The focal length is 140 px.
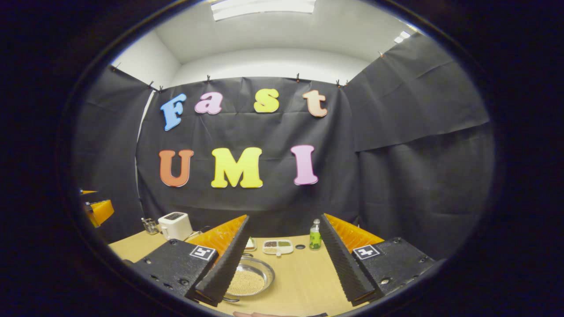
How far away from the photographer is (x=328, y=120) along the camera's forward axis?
1019 millimetres

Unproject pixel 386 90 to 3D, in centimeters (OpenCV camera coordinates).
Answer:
(67.3, -52.9, 61.9)

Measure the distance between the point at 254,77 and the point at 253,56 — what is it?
45.2 cm

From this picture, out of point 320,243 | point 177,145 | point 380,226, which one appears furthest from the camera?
point 177,145

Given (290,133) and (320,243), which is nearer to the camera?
(320,243)

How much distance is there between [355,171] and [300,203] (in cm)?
49.8

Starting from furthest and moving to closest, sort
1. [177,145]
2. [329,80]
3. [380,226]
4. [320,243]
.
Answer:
[329,80] → [177,145] → [380,226] → [320,243]

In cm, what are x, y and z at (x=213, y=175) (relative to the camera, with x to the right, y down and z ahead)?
(-49.2, 10.7, 92.5)

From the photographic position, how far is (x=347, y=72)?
1.230 meters

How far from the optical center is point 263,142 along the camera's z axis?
3.273ft

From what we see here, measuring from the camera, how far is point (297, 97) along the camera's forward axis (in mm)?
1056

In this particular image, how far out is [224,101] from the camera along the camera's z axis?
3.159ft

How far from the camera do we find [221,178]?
0.929 meters

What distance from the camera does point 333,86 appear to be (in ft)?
3.555

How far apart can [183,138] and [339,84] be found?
1.504 meters

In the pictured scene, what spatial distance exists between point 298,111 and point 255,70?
674 millimetres

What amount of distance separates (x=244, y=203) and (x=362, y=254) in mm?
960

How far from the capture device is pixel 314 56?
1.250 m

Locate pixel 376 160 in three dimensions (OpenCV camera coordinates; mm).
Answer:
(629, -10, 801)

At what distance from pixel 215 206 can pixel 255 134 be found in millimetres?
656

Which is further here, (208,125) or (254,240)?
(208,125)

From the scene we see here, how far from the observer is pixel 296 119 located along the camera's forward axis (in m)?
1.019
